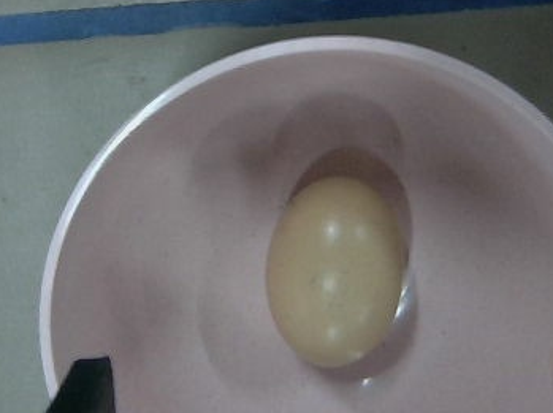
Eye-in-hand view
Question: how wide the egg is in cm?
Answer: 4.2

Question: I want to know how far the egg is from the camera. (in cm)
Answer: 21.6

